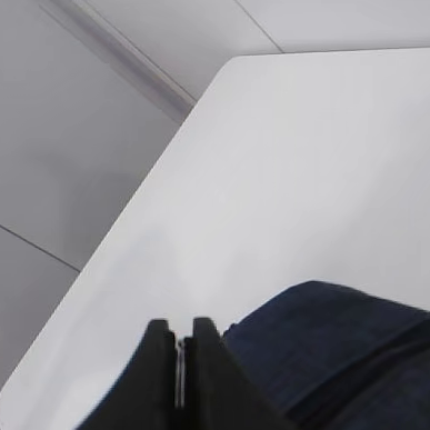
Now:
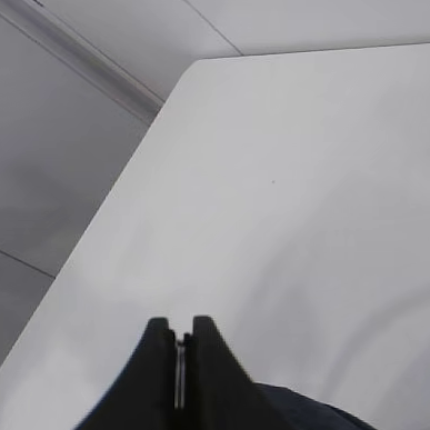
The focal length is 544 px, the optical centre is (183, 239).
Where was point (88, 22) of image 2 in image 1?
[126, 17]
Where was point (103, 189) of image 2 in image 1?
[129, 183]
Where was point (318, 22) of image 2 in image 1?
[366, 21]
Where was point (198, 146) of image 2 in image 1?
[236, 139]
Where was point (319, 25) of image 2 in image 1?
[367, 23]
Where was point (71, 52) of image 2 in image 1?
[105, 47]
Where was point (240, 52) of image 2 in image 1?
[281, 50]
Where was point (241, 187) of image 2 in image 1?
[283, 179]
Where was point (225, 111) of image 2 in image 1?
[264, 107]
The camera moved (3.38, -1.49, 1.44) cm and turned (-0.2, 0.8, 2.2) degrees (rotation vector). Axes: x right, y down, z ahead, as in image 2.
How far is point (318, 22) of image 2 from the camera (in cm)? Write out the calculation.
In image 1: (366, 21)
Lens distortion: small
Without the rotation = (366, 21) rotated by (0.2, -0.8, -2.2) degrees = (349, 13)
Parallax in x = 349 − 318 = 31 px
Pixels from centre = 349 − 183 = 166 px
Depth = (focal length × move right − pixels from centre × move ahead) ÷ parallax = (544 × 3.38 − 166 × 1.44) ÷ 31 = (1838.72 − 239.04) ÷ 31 = 1599.68 ÷ 31 = 51.6 cm
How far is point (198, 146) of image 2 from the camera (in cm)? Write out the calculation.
In image 1: (236, 139)
Lens distortion: small
Without the rotation = (236, 139) rotated by (0.2, -0.8, -2.2) degrees = (224, 135)
Parallax in x = 224 − 198 = 26 px
Pixels from centre = 224 − 183 = 41 px
Depth = (focal length × move right − pixels from centre × move ahead) ÷ parallax = (544 × 3.38 − 41 × 1.44) ÷ 26 = (1838.72 − 59.04) ÷ 26 = 1779.68 ÷ 26 = 68.4 cm
